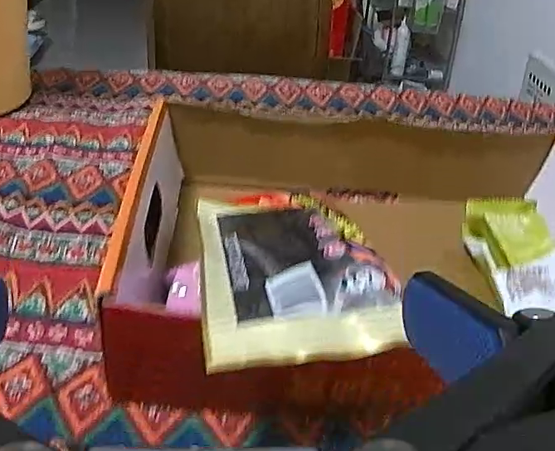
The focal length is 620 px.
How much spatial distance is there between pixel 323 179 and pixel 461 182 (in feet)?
0.377

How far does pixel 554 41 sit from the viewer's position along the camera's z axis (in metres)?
1.447

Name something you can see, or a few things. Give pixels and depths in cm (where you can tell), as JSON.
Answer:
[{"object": "small pink packet", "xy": [184, 289]}, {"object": "green-and-white packet", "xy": [533, 252]}, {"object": "big yellow-edged packet", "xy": [284, 285], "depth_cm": 26.9}, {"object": "open cardboard box", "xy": [134, 235]}]

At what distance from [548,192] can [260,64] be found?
828 mm

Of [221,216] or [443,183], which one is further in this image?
[443,183]

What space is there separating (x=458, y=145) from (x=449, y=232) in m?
0.069

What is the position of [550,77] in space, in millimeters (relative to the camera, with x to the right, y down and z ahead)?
(713, -354, 1463)

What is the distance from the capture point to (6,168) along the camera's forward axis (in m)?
0.459

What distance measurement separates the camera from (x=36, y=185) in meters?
0.445

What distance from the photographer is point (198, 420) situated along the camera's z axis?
0.963ft

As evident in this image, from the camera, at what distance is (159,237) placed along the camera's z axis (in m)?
0.376

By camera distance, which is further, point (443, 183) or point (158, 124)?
point (443, 183)

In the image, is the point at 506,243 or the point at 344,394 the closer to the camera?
the point at 344,394

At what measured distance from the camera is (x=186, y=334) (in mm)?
264

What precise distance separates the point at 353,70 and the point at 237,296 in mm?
1970

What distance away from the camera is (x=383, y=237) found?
44.8 centimetres

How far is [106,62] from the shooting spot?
2757mm

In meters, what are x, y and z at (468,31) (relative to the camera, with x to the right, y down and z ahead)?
(0.667, -0.639, 1.984)
